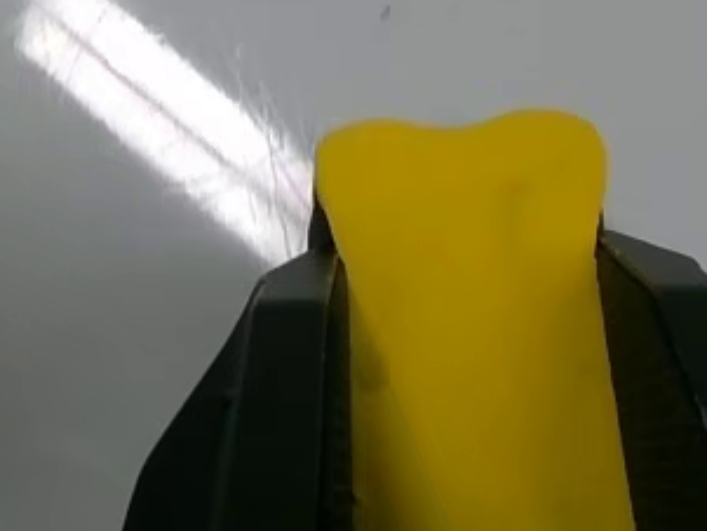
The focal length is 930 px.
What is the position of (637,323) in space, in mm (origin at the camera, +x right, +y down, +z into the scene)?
(25, 5, 83)

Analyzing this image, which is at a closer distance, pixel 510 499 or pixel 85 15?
pixel 510 499

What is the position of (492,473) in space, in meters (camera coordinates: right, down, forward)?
(0.013, 0.019, 0.087)

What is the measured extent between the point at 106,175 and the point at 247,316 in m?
0.051

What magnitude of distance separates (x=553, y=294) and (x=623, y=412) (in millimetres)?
14

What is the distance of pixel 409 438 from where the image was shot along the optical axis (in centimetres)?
8.8

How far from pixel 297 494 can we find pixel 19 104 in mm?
85

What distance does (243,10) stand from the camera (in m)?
0.131

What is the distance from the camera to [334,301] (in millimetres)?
87

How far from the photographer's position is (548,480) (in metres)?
0.086

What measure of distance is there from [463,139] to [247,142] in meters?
0.035

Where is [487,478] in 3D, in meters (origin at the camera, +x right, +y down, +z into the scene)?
(0.012, 0.019, 0.087)

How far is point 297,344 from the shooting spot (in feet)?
0.252

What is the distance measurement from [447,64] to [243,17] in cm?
3.0

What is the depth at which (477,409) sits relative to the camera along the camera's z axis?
89 mm

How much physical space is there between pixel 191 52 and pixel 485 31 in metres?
0.042

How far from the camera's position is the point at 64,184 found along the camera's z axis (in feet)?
0.410

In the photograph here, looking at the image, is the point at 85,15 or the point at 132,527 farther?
the point at 85,15

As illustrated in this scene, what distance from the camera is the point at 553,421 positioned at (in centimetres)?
8.8

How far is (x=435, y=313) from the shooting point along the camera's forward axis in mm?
94
